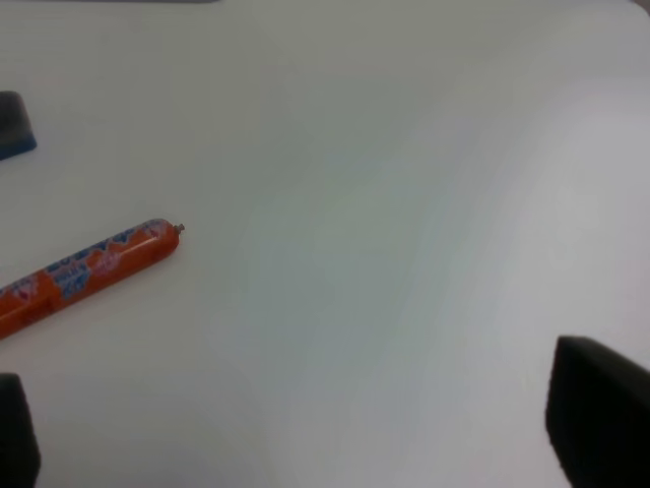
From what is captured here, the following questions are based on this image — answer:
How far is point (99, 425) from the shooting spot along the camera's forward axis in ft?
1.250

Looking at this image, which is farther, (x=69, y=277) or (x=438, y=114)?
(x=438, y=114)

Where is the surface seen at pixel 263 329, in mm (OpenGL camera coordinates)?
(-45, -49, -420)

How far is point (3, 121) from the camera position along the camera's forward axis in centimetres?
50.1

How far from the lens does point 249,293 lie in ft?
1.431

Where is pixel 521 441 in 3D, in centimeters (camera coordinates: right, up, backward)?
(11.5, -11.1, -37.9)

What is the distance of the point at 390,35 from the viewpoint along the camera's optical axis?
1.992 feet

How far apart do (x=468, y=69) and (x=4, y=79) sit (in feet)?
1.377

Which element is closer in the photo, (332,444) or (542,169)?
(332,444)

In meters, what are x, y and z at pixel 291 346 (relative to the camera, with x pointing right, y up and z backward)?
(-0.026, -0.059, -0.413)

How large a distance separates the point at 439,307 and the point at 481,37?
0.311 m

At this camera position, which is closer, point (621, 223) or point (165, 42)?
point (621, 223)

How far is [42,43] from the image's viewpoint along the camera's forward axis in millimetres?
593

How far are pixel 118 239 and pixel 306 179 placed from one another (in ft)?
0.501

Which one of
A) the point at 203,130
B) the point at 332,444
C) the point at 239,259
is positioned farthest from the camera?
the point at 203,130

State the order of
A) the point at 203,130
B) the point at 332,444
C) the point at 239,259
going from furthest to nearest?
the point at 203,130 > the point at 239,259 > the point at 332,444

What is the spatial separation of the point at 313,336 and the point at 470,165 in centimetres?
20.2

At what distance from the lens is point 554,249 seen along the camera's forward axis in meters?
0.462

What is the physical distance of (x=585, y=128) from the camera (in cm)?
53.5

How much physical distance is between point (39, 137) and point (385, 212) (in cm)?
29.4

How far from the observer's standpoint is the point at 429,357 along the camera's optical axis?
1.344 feet

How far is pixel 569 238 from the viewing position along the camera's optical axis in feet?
1.534

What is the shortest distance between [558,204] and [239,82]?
0.295m
